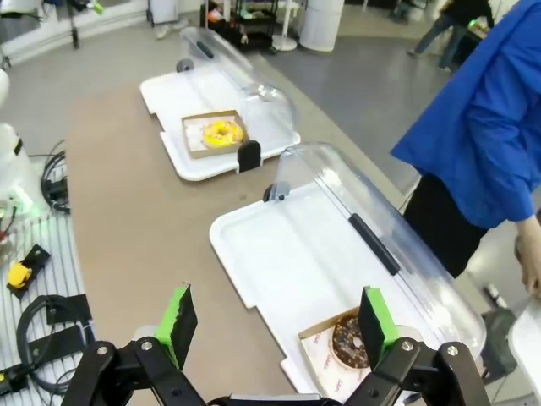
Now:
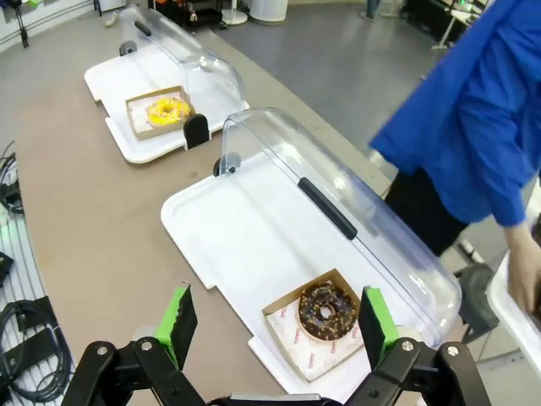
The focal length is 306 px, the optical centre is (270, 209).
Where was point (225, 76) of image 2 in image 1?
[281, 107]
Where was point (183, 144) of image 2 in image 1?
[236, 167]
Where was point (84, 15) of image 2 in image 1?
[136, 25]
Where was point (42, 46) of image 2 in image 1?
[93, 50]
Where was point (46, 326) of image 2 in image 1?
[75, 324]
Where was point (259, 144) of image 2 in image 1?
[313, 176]
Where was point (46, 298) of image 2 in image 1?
[82, 296]
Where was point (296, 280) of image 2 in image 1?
[332, 309]
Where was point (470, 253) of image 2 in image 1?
[495, 297]
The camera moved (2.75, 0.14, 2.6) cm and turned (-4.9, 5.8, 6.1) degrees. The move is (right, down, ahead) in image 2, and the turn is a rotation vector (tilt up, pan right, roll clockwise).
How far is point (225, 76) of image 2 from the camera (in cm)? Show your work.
Match in image 1: (281, 107)
Lens distortion: too large to triangulate
Estimated depth ~ 57.9 cm
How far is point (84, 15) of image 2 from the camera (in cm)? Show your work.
Match in image 1: (136, 25)
Lens distortion: too large to triangulate
Estimated depth ~ 261.9 cm
